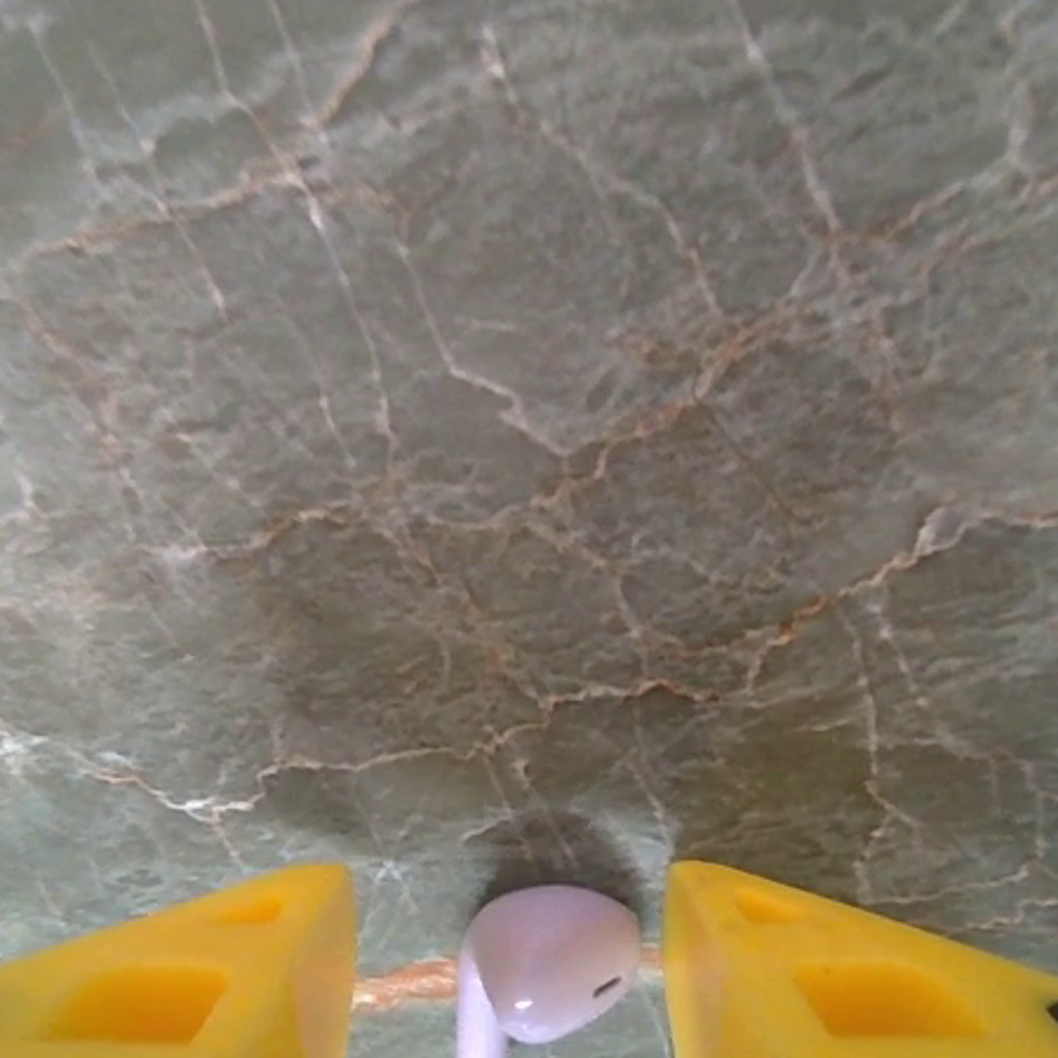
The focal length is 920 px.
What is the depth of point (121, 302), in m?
0.08
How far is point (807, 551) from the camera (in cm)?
7.7
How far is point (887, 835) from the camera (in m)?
0.09
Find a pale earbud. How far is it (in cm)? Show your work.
Position in the image: (551, 953)
Edges: (486, 905), (570, 1030)
Apparent size = sqrt((570 - 486)**2 + (1030 - 905)**2) = 151 px
True size ~ 1.4 cm
Distance from the camera = focal length * true size / apparent size = 920 * 1.4 / 151 = 8.5 cm
